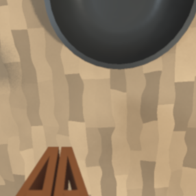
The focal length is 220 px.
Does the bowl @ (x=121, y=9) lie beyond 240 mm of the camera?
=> no
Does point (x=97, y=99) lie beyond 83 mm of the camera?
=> yes
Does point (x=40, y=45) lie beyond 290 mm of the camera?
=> no
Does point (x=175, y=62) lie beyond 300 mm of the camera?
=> no
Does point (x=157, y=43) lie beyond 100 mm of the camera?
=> yes
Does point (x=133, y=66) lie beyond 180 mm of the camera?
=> no
